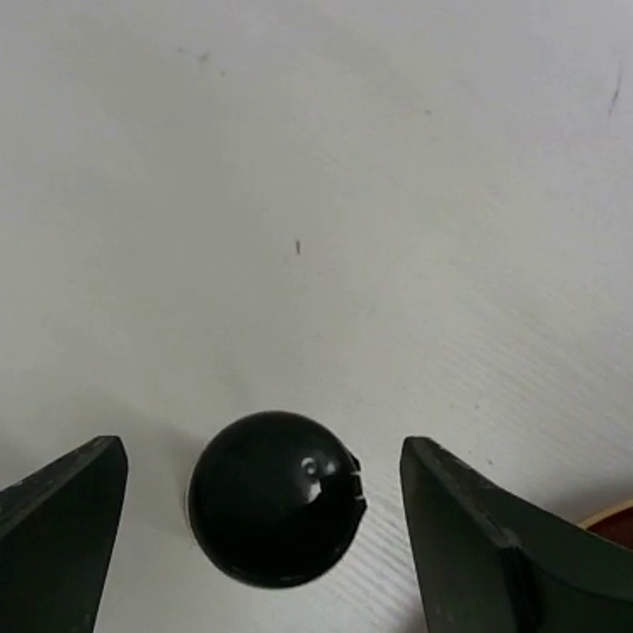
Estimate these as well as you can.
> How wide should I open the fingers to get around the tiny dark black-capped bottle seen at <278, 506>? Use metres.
0.041 m.
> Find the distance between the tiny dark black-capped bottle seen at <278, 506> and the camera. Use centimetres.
15.2 cm.
